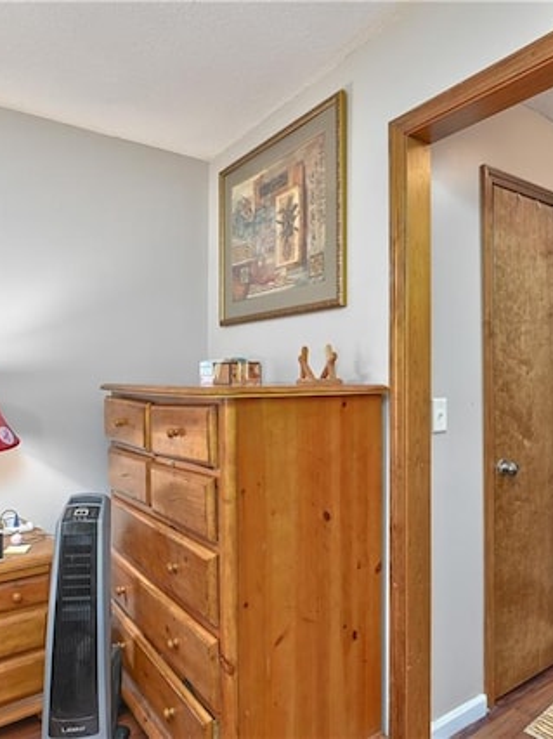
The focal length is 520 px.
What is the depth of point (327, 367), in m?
1.741
